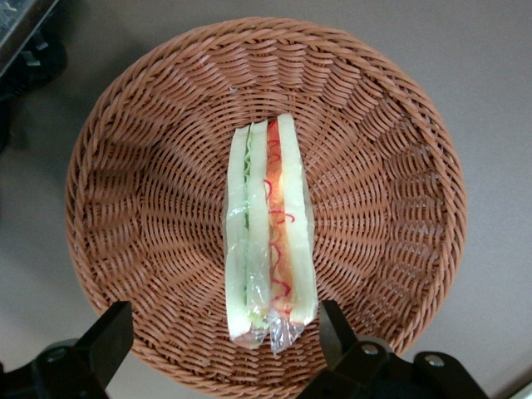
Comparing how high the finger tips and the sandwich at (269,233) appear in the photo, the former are lower.
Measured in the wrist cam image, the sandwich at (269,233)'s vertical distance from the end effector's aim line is 0.03 m up.
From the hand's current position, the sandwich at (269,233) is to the right.
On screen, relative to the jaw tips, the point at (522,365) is lower.
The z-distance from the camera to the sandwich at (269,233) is 0.19 m.
